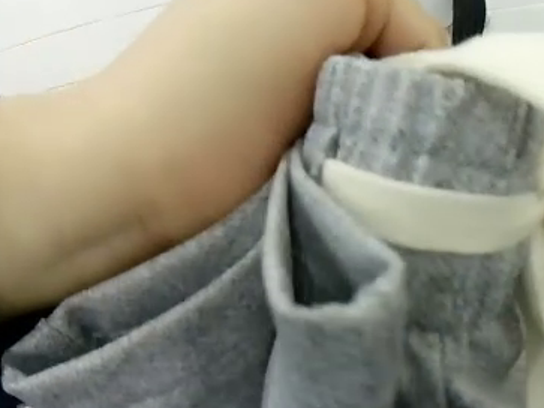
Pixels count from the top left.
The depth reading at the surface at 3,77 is 6ft.
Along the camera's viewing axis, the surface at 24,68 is 6ft out.
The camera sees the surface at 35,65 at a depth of 6ft.
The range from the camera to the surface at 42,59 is 6ft.
